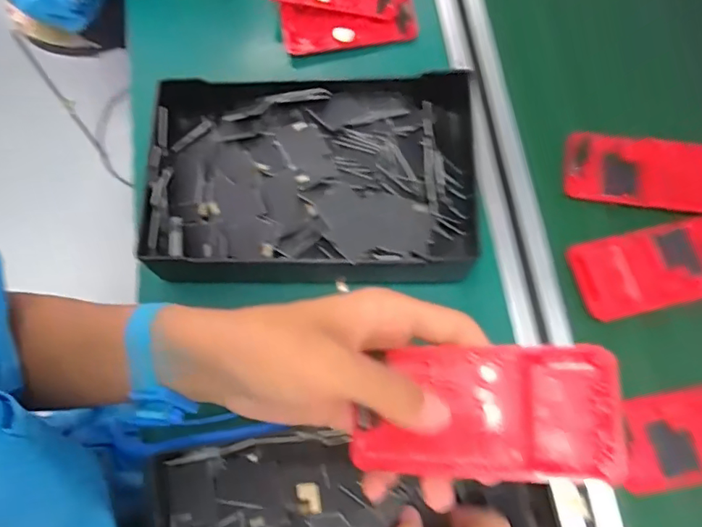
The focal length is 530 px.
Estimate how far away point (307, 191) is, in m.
0.40
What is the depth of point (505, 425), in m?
0.25
